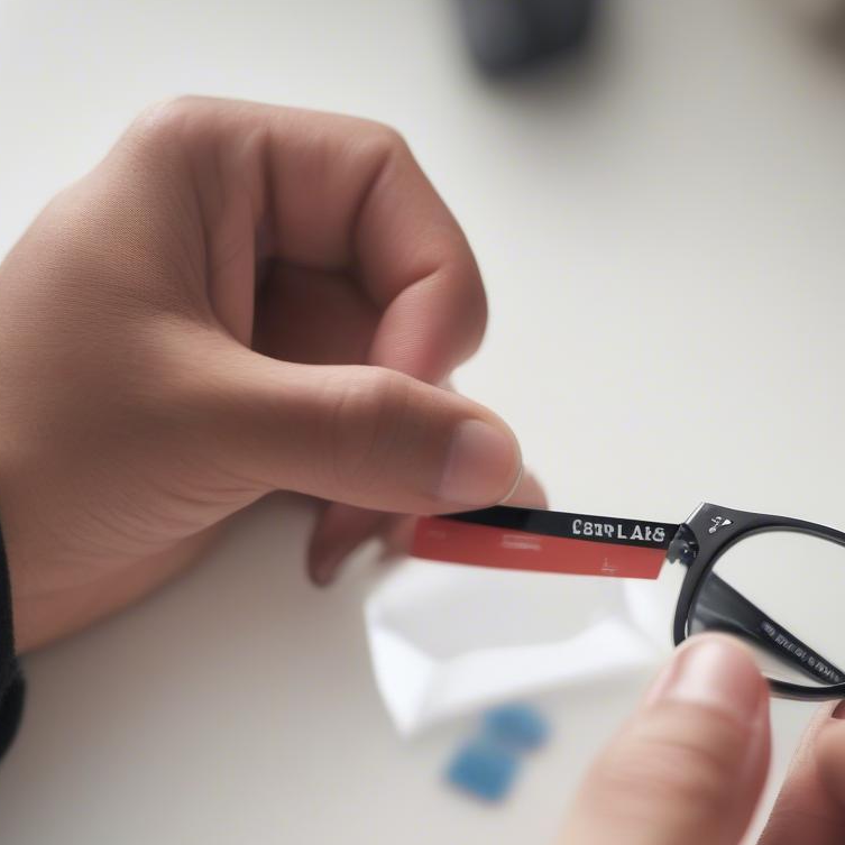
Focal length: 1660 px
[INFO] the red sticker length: 5 centimeters
